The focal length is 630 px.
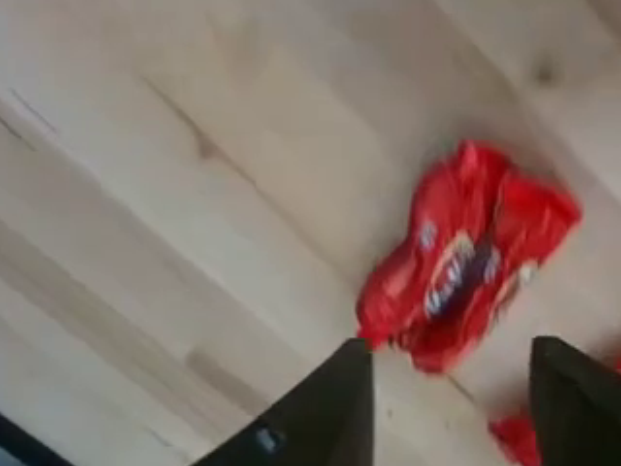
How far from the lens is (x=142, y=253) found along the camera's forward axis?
0.26m

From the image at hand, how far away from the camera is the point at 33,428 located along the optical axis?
1.053 ft

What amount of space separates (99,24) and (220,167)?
0.06 meters

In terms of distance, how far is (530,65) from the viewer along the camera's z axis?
7.53 inches

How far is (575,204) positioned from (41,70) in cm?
19.0

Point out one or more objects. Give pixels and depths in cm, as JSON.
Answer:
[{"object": "red candy", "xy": [460, 257], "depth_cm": 20.7}]

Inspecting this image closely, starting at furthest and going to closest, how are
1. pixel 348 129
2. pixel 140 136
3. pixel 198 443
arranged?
pixel 198 443, pixel 140 136, pixel 348 129

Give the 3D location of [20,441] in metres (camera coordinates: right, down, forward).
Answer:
(-0.139, 0.102, 0.325)

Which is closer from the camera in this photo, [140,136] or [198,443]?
[140,136]

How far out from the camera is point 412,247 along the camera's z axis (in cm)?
21.1

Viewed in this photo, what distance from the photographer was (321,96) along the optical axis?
0.704 feet

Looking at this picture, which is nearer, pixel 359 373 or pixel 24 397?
pixel 359 373

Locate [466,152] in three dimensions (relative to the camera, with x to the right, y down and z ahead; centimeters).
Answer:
(4.9, -2.5, 19.3)

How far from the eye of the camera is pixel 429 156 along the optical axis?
0.696 ft

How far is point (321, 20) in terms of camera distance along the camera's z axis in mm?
204

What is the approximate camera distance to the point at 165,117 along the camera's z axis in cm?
23.3

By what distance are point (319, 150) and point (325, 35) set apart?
38 millimetres

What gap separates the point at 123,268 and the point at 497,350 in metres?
0.15
